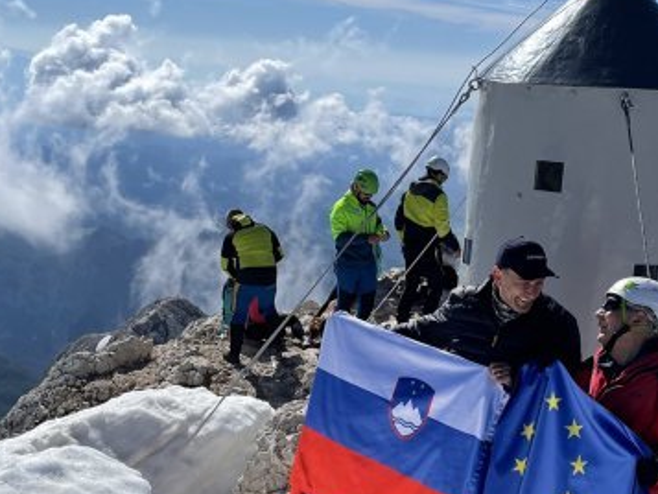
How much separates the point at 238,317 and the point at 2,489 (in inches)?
463

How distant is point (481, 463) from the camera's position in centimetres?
687

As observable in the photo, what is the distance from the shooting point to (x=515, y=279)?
6.29 metres

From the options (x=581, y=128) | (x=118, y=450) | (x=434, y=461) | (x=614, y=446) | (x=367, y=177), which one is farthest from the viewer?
(x=367, y=177)

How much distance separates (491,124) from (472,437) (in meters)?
5.22

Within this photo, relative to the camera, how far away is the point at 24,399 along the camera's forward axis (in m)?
18.6

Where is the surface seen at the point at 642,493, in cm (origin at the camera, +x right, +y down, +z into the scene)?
(212, 166, 582)

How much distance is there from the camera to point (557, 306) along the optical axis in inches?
264

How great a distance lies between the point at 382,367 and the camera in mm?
7695

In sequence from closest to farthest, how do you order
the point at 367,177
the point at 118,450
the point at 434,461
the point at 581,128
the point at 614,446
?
the point at 614,446, the point at 434,461, the point at 581,128, the point at 118,450, the point at 367,177

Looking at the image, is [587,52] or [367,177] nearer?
[587,52]

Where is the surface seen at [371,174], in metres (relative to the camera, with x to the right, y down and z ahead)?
(0.74, -1.23, 15.26)

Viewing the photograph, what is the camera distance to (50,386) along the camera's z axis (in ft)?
63.3

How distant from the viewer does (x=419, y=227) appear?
15274mm

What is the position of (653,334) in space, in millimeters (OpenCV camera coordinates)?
(2271, 615, 6093)

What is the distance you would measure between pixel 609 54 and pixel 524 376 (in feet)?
17.7

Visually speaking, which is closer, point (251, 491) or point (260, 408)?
point (251, 491)

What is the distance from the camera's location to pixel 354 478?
25.7 ft

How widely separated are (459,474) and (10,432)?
41.7 feet

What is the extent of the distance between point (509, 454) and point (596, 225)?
4734 millimetres

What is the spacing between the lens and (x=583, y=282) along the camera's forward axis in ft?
35.7

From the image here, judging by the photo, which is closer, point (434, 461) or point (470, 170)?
point (434, 461)

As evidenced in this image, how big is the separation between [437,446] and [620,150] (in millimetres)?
4953
